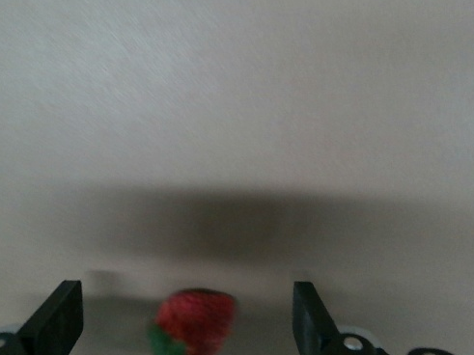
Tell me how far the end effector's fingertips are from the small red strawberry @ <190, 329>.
~0.016 metres
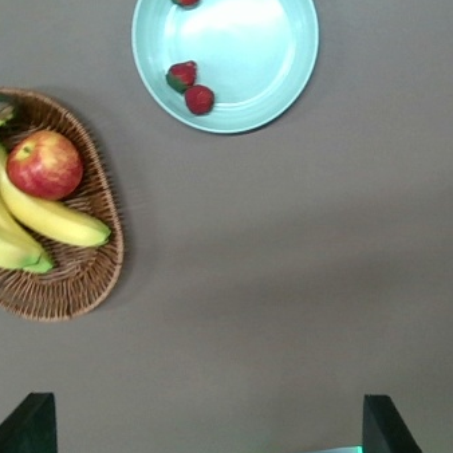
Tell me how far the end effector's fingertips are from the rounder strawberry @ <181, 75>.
~0.444 metres
